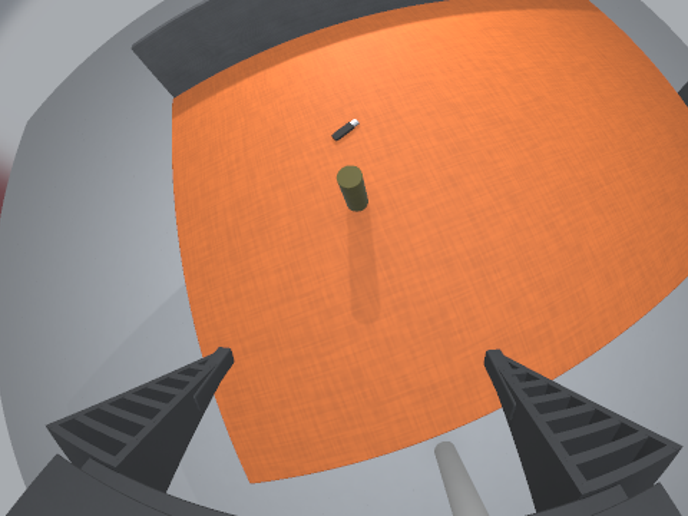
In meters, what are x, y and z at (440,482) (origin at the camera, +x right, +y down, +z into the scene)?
(0.394, 0.964, 1.021)

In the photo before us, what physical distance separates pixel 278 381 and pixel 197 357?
3.793ft

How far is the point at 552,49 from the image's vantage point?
47.9cm

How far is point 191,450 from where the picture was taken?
1.23m

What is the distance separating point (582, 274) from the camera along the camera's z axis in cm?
37.2

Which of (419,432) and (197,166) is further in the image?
(197,166)

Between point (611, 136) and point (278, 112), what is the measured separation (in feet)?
2.19

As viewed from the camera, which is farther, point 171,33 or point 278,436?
point 171,33

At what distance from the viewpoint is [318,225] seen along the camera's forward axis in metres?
0.46

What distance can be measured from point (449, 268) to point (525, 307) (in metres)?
0.13

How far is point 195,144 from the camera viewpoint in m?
0.56

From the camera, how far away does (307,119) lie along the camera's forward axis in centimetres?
51.7

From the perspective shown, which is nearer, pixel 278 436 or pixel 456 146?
pixel 278 436

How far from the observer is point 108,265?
158.7cm

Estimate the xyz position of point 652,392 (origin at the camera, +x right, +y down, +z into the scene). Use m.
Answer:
(1.561, 0.699, 0.878)

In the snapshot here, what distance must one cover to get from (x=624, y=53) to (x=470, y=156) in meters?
0.69

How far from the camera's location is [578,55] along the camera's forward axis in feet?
1.53
